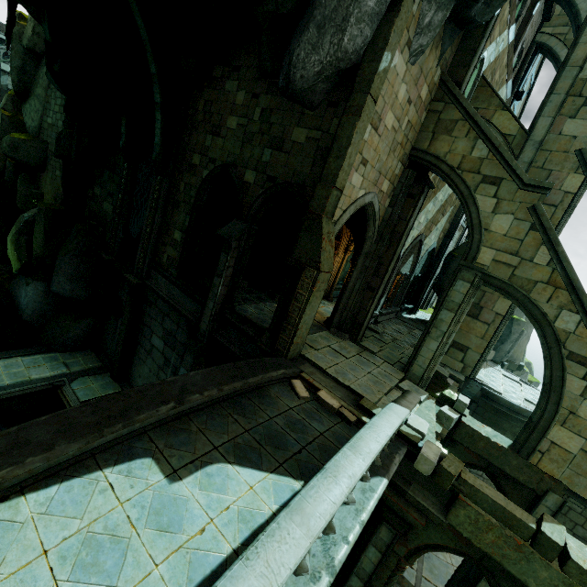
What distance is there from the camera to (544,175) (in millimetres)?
11984

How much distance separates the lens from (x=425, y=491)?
281 inches

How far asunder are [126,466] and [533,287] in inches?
440

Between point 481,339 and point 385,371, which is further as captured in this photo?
point 481,339

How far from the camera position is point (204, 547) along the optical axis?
3686mm

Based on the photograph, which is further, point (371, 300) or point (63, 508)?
point (371, 300)

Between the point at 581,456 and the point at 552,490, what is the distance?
1.36 m

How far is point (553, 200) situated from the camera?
38.9 feet

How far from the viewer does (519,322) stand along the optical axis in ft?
58.2

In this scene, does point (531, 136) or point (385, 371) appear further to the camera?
point (531, 136)

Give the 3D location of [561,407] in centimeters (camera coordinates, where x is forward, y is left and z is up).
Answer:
(866, -791, -337)

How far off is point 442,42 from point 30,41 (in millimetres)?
26833

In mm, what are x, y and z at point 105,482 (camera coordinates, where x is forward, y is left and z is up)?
(4020, 2569, -2594)

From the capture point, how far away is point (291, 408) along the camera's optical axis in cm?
703

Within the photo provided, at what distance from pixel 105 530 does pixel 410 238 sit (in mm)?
15773

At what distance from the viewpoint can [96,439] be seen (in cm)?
423

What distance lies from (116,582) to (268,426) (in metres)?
3.26

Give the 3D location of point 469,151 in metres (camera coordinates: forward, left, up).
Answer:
(9.88, -5.91, 4.77)

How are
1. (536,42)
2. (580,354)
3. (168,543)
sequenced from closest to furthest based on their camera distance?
(168,543)
(580,354)
(536,42)

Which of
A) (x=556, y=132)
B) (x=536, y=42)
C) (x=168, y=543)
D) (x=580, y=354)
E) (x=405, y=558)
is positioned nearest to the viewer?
(x=168, y=543)

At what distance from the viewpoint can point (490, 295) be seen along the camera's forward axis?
1312 cm

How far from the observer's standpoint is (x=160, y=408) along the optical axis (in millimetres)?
5066

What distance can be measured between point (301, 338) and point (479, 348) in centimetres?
921
